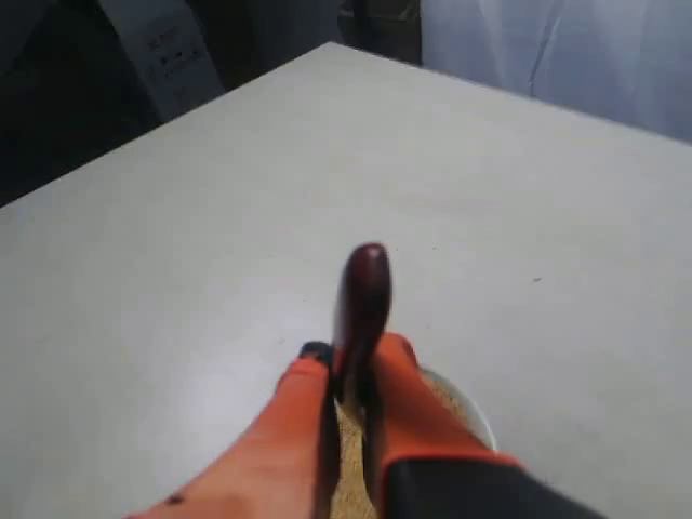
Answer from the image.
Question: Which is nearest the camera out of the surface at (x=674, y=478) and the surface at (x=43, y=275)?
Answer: The surface at (x=674, y=478)

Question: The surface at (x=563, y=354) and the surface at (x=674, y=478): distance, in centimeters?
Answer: 9.2 centimetres

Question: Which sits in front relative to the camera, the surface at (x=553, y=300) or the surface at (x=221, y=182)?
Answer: The surface at (x=553, y=300)

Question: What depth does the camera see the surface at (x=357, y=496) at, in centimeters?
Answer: 27.1 centimetres

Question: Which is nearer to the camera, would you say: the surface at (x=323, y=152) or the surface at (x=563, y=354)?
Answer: The surface at (x=563, y=354)

